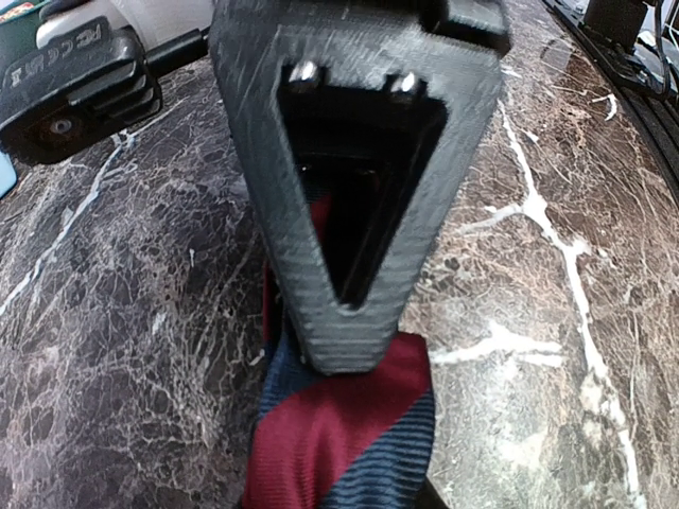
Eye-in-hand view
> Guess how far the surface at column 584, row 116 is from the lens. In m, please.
0.192 m
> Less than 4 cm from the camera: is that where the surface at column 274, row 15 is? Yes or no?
no
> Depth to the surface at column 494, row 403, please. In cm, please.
10.3 cm
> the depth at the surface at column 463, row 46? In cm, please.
6.7 cm
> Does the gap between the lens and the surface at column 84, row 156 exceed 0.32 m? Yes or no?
no
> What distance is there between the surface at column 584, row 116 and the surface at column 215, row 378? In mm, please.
260 mm
